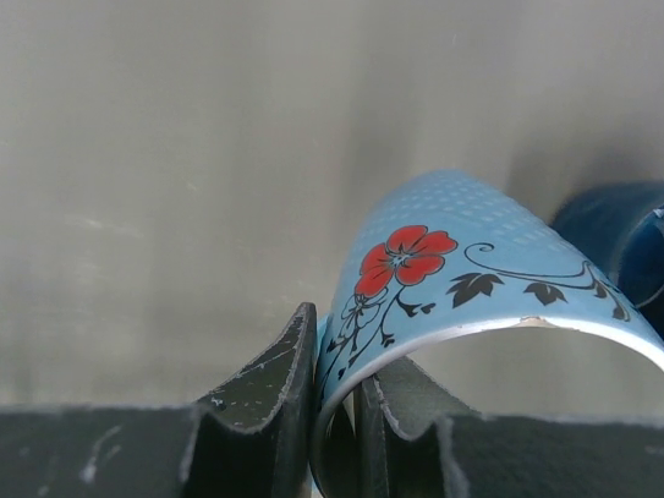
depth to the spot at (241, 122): 10.7 in
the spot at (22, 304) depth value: 11.6 in
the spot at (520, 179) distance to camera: 10.7 in
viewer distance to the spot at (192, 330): 11.5 in
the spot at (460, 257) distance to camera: 4.2 in
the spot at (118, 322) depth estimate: 11.6 in
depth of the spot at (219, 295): 11.4 in
